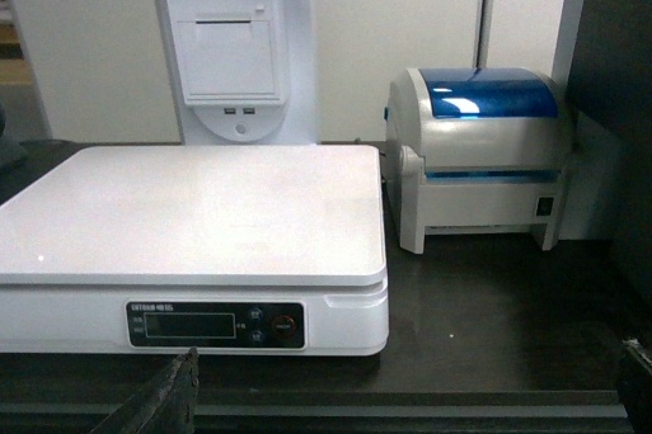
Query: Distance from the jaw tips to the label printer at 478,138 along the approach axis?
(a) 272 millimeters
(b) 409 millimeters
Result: (b) 409 millimeters
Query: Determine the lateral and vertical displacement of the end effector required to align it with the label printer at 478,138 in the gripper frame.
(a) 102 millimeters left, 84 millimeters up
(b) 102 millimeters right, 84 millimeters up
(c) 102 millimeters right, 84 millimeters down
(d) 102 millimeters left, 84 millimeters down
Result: (c) 102 millimeters right, 84 millimeters down
